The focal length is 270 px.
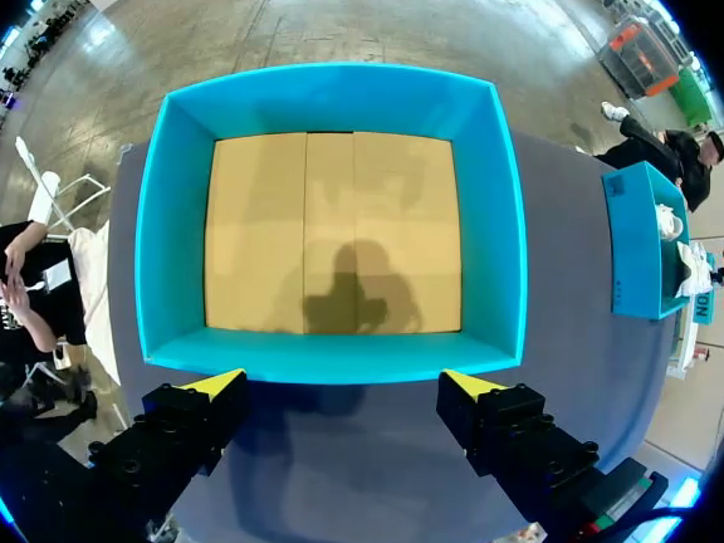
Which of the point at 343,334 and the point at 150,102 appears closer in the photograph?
the point at 343,334

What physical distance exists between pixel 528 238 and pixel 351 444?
0.421 metres

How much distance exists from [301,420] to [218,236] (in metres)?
0.288

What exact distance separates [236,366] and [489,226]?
29.3 centimetres

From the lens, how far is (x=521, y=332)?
214mm

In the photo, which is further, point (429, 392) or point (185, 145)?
point (429, 392)

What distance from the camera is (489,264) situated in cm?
27.5

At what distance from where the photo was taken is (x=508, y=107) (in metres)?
1.151

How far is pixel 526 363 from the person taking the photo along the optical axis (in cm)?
36.2

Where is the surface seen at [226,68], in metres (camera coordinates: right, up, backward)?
(-0.767, 1.205, -1.068)

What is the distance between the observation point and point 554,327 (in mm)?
366

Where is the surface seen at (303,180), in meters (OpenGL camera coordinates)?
(-0.077, 0.122, -0.335)

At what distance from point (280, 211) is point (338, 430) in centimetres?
32.1

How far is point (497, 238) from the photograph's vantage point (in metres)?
0.255

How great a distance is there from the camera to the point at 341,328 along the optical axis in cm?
33.7

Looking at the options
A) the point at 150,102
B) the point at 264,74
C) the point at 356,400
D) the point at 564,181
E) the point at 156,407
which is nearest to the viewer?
the point at 156,407

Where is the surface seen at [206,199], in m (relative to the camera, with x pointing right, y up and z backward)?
(-0.219, 0.104, -0.323)

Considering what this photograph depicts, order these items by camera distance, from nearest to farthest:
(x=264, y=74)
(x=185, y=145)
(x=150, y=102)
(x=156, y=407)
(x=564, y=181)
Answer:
(x=156, y=407) < (x=264, y=74) < (x=185, y=145) < (x=564, y=181) < (x=150, y=102)

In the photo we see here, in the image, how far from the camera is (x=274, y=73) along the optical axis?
0.686ft

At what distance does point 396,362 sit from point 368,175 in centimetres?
24.0

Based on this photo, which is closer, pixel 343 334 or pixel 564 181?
pixel 343 334

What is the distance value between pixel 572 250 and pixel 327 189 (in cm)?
43.7

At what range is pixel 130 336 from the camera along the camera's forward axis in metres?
0.315
